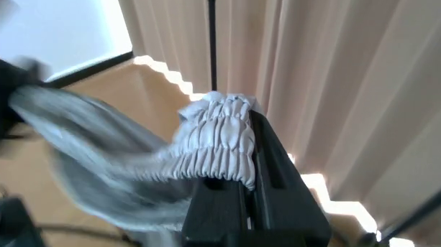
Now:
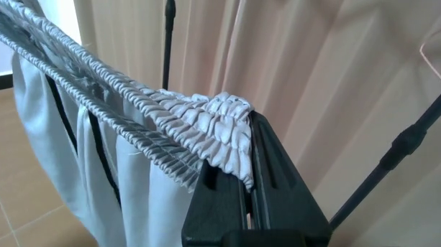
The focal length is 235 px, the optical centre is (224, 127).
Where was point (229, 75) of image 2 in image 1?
[282, 41]
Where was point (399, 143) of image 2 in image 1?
out of view
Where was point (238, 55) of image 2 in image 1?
[292, 16]
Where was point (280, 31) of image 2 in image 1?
out of view
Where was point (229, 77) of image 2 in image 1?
[283, 44]
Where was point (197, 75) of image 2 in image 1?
[245, 46]
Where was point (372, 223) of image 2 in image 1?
out of view
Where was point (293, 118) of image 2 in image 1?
[365, 82]
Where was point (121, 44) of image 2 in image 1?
[164, 24]
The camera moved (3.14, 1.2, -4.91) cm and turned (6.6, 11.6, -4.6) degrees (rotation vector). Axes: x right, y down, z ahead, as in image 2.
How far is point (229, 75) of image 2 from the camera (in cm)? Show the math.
Match in image 1: (282, 41)
Lens distortion: small
Corrected for the turn = (282, 41) rotated by (-6.6, -11.6, 4.6) degrees = (237, 75)
Shift in x = 237 - 229 = 8 px, too small to triangulate
Depth by eye ≈ 85.8 cm
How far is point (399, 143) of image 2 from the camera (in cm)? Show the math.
Match in image 1: out of view, so can't triangulate
Depth by eye ≈ 40.1 cm
